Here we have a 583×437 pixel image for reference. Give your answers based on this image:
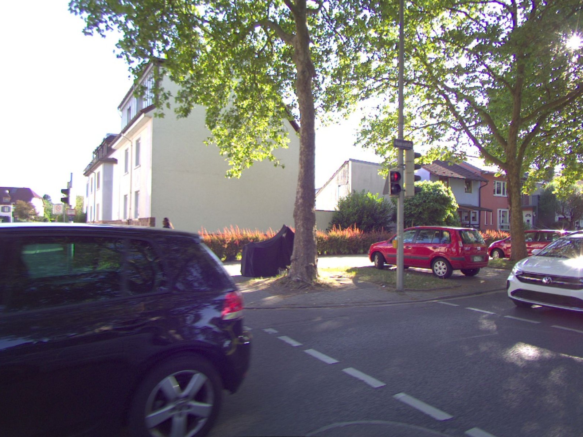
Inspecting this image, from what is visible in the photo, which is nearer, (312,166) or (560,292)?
(560,292)

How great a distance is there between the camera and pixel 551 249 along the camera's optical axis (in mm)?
7801

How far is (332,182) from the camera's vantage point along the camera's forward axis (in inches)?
1129

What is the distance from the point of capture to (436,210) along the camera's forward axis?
86.4ft

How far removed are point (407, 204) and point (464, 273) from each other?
13.8m

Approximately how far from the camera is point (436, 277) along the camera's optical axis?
379 inches

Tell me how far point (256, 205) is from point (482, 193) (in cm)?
2453

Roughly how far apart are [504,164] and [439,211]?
10472 mm

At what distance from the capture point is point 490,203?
36.2 m

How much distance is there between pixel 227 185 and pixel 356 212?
9514mm

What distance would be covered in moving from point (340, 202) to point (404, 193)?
708 inches

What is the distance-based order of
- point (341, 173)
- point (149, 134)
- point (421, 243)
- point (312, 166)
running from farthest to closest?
point (341, 173) → point (149, 134) → point (421, 243) → point (312, 166)

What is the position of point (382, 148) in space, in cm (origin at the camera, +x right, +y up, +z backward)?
(496, 370, -1993)

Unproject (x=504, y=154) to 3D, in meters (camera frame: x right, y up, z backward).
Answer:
(8.40, 2.40, -14.49)

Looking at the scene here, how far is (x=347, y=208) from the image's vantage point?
25002mm

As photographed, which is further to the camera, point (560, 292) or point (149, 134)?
point (149, 134)

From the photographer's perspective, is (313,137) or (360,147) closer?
(313,137)

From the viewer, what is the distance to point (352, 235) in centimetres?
1823

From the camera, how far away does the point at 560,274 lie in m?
6.31

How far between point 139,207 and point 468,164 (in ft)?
102

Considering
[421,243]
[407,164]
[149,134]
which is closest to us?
[407,164]

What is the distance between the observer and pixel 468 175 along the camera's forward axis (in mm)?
33273

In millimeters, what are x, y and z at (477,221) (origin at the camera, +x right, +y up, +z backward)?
(17896, -283, -35272)
